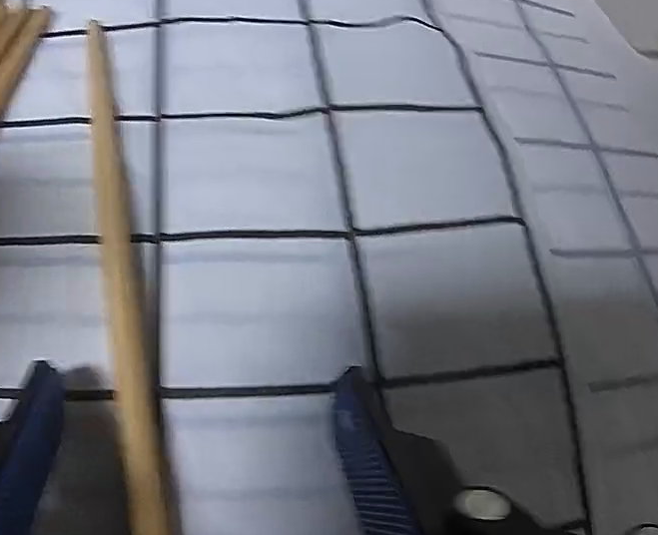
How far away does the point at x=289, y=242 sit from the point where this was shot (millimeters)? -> 148 millimeters
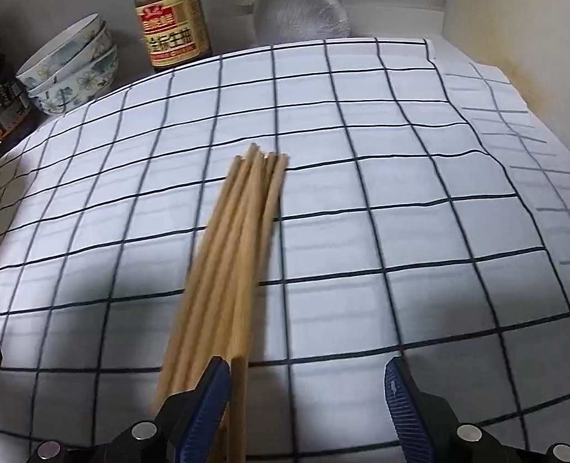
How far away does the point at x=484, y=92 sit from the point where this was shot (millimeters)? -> 245 millimeters
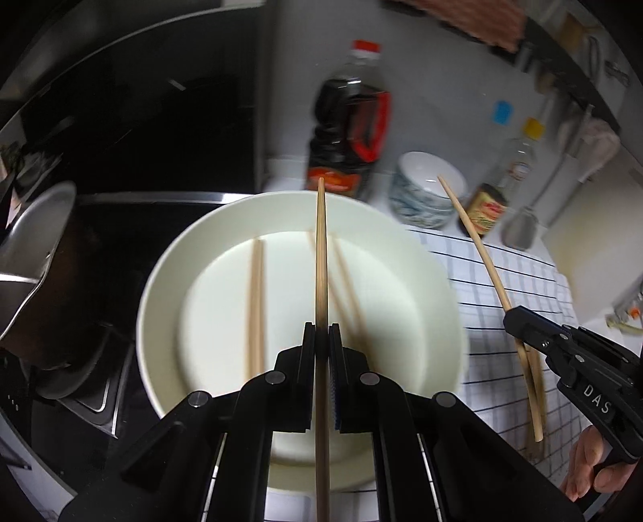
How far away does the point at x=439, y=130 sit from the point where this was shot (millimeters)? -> 336 millimeters
